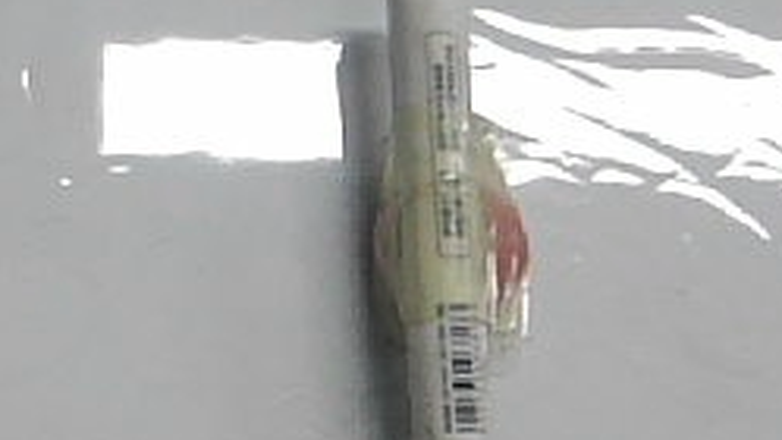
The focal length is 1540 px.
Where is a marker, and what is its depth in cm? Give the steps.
Location: (434, 240)
Edges: (384, 264), (494, 264)
Size in the image = 494 − 384 = 110 px
Real size ≈ 2.0 cm
Distance = focal length × real size ÷ size in the image = 1540 × 2.0 ÷ 110 = 28.0 cm
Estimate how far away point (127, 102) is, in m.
0.308
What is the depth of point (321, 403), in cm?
29.6
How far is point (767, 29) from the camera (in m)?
0.330
